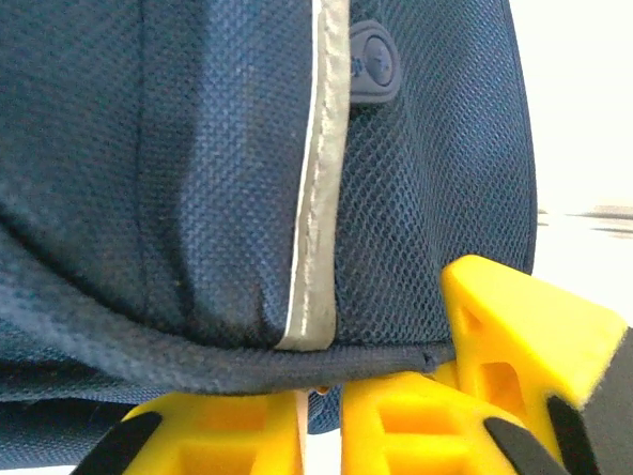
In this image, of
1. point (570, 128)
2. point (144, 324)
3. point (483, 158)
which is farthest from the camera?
point (570, 128)

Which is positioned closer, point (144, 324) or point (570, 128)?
point (144, 324)

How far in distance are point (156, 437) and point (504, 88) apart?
124 mm

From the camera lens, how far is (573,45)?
17.36 inches

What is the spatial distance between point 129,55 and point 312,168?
3.3cm

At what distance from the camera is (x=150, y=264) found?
6.3 cm

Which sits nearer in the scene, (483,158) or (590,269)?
(483,158)

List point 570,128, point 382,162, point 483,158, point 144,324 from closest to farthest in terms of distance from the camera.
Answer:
point 144,324, point 382,162, point 483,158, point 570,128

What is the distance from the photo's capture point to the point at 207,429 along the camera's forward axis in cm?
6.0

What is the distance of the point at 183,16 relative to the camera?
0.215 ft

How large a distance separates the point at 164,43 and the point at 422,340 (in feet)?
0.242

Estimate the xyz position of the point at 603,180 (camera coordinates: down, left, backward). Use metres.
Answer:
(-0.078, -0.393, -0.567)

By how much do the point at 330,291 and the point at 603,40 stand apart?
0.498m

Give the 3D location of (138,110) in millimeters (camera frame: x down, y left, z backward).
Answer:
(-19, 27, -63)

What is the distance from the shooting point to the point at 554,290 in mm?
96

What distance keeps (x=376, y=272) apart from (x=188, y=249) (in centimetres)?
3.7

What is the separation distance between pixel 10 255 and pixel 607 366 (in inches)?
4.00

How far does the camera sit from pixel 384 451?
0.185 ft

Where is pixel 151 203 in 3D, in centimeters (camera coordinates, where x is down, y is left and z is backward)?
(-0.5, 2.6, -6.5)

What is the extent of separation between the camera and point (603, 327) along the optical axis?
0.285 ft

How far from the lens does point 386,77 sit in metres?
0.081

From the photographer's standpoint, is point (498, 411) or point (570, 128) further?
point (570, 128)

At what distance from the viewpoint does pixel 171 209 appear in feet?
0.214
